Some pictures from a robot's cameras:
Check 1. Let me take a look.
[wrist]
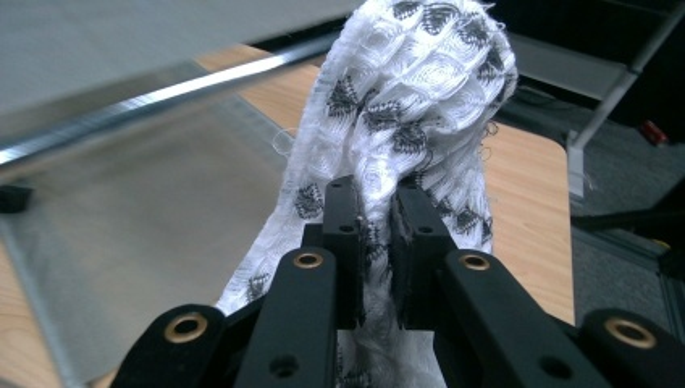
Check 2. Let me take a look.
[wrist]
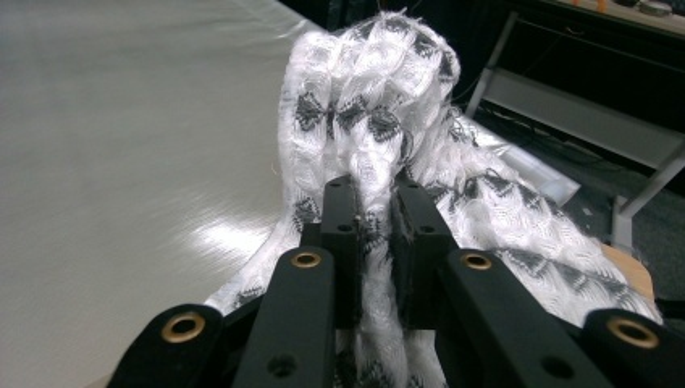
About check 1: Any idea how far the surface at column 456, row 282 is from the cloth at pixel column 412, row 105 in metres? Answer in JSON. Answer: {"answer_m": 0.057}
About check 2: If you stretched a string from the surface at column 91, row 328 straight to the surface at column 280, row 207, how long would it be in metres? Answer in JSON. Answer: {"answer_m": 0.060}
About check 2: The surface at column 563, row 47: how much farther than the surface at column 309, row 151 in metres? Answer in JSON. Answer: {"answer_m": 1.219}
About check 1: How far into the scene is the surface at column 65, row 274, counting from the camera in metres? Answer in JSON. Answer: {"answer_m": 0.271}
